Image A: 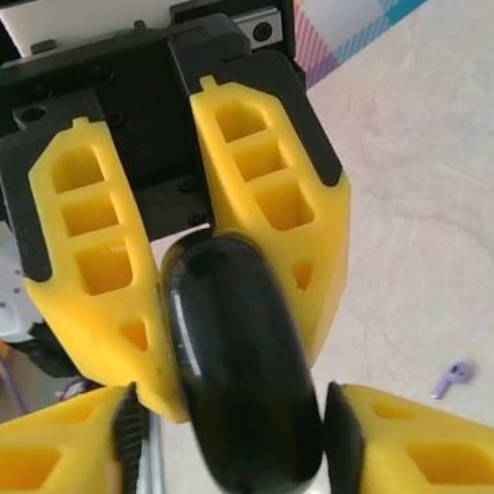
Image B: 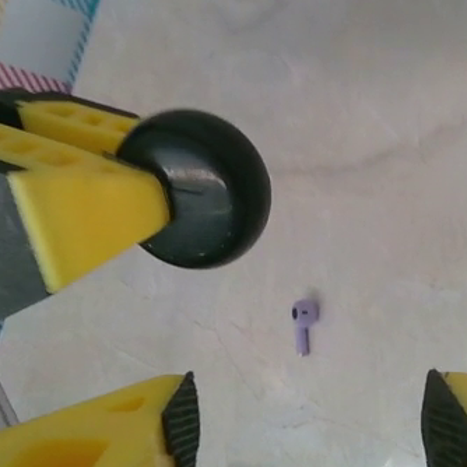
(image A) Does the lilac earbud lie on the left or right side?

right

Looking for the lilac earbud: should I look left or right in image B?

right

